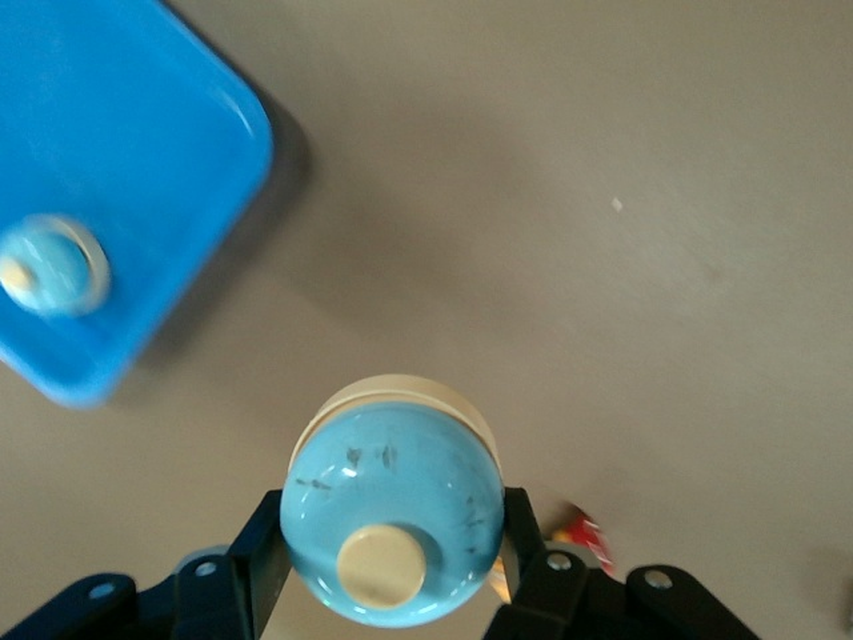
Query: Is less or more of the blue tray at 135,136 found on the photo's left half than on its right half?
Result: More.
Query: A person stands in front of the camera, facing it. Which of their hands, right or left, is farther from the blue tray at 135,136?
Result: Left.
